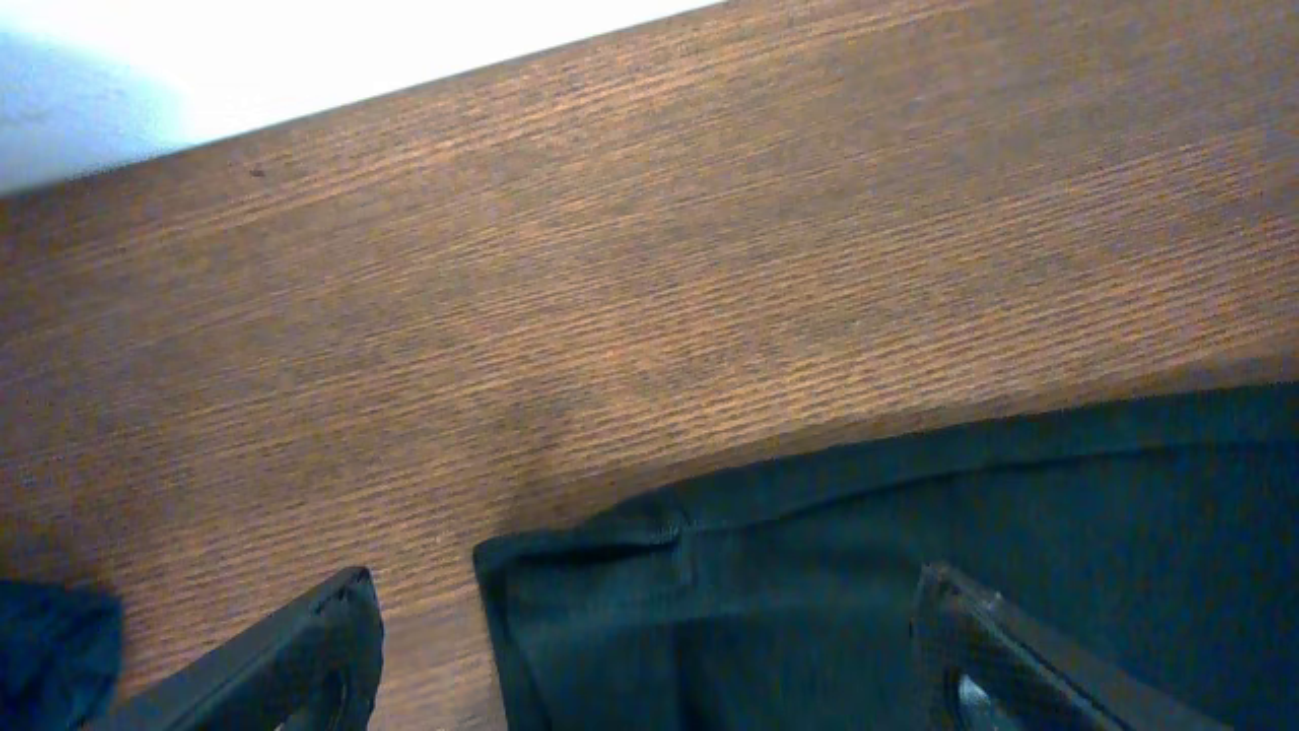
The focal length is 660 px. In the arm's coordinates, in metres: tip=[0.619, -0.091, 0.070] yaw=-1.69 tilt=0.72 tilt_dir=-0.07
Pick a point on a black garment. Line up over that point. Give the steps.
Black garment: pixel (701, 612)
Where the gripper would land: (658, 577)
Offset right in the image ≈ 0.010 m
Offset up in the image ≈ -0.009 m
Image right, in the arm's axes = (cos(yaw), sin(yaw)) = (cos(-1.69), sin(-1.69)) = (-0.119, -0.993)
Image up, in the arm's axes = (-sin(yaw), cos(yaw)) = (0.993, -0.119)
Move = offset right · image right + offset up · image up = 0.010 · (-0.119, -0.993) + (-0.009) · (0.993, -0.119) = (-0.010, -0.009) m
New position = tip + move = (0.619, -0.091) + (-0.010, -0.009) = (0.609, -0.100) m
Distance to move = √((-0.010)² + (-0.009)²) = 0.013 m
Lined up before moving (within 0.02 m)? 0.013 < 0.02, so yes
